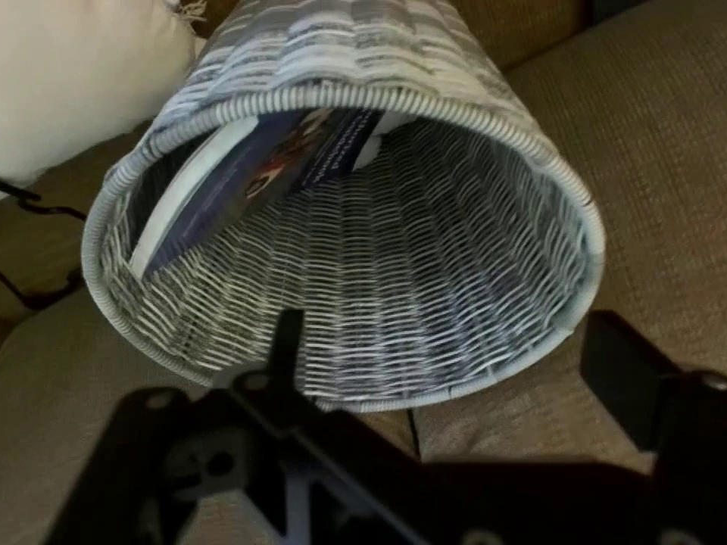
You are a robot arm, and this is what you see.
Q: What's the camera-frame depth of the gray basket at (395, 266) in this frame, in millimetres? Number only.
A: 472
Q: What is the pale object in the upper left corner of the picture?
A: A white pillow or cushion
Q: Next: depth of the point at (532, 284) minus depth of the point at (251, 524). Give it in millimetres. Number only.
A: -71
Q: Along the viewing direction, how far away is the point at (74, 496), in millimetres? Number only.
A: 84
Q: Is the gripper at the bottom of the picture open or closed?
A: The gripper is open.
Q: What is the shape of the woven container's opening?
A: The opening of the woven container is round.
